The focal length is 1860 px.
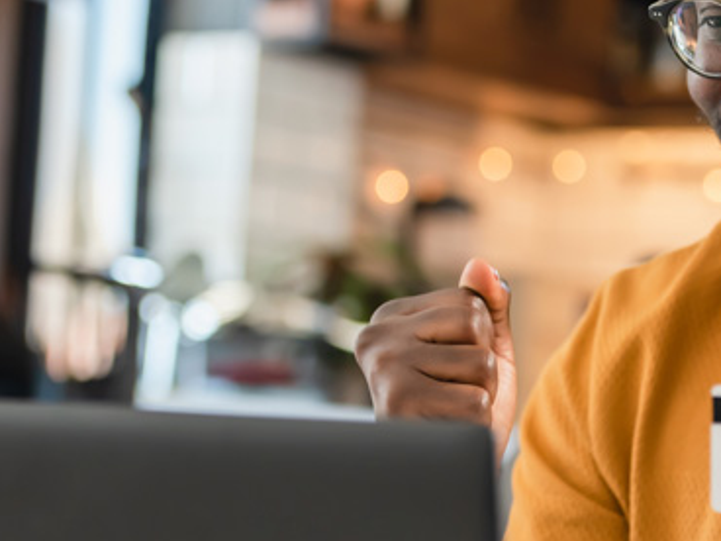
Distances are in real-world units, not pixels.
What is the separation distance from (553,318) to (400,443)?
461cm

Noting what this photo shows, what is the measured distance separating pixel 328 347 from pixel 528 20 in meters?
1.27

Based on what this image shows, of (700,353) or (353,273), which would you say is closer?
(700,353)

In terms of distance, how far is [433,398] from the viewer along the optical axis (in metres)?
1.05

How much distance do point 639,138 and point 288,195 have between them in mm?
1436

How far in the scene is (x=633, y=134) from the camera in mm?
5385

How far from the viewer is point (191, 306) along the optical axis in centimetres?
390

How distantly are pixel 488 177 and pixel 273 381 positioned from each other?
1423 mm

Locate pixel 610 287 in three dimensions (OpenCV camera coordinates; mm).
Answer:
(180, 12, 1341)

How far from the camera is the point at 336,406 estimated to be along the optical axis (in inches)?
143

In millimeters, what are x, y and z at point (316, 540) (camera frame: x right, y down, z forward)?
(-15, 90, 626)

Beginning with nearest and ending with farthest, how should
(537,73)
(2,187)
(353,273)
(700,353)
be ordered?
1. (700,353)
2. (2,187)
3. (353,273)
4. (537,73)

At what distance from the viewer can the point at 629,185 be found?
5.37m

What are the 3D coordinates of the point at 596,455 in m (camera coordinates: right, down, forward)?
(0.16, 0.13, 1.27)

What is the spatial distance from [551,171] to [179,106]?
4.79 feet

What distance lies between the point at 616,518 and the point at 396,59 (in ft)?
10.6

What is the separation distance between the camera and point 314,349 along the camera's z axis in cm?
400

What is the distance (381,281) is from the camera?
4143 mm

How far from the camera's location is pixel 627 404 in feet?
4.21

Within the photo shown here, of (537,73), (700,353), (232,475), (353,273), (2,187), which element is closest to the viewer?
(232,475)

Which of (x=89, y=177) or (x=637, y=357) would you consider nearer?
(x=637, y=357)

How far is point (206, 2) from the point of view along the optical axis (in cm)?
433
